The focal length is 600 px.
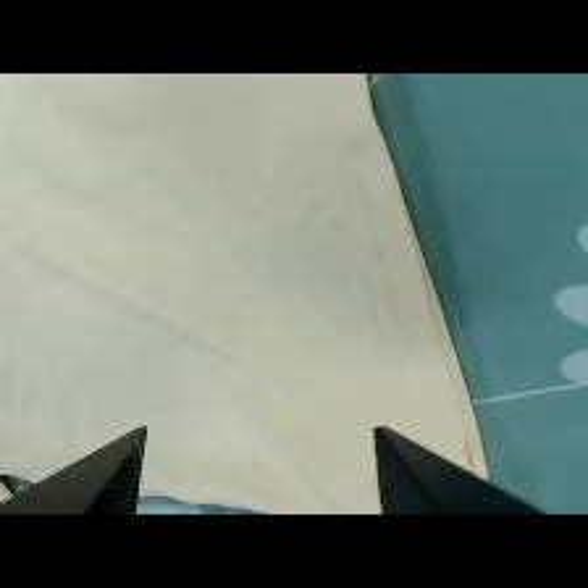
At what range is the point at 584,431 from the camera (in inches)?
7.64

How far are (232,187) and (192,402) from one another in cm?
11.5

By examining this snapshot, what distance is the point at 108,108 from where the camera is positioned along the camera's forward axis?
0.285m

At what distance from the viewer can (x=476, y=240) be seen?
199 millimetres

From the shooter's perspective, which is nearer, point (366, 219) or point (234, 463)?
point (366, 219)

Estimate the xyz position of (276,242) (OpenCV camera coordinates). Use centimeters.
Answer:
(0.9, -3.5, 24.8)

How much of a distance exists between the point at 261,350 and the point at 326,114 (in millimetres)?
107

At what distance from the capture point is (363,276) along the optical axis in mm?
227

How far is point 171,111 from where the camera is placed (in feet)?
0.857

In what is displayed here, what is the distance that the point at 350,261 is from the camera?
0.750 ft

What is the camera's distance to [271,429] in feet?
0.931

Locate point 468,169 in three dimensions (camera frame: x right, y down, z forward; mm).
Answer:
(69, -51, 194)

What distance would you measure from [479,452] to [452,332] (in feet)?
0.151

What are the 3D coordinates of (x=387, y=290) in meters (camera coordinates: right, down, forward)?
(0.049, -0.014, 0.223)

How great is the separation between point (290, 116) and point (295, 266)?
58 millimetres

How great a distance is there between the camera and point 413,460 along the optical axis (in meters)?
0.165

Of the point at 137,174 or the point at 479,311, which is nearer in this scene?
the point at 479,311

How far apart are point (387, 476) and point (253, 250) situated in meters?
0.115

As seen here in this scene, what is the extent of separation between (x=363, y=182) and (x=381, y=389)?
81mm

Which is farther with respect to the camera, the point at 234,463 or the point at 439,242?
the point at 234,463

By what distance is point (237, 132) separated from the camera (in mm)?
243
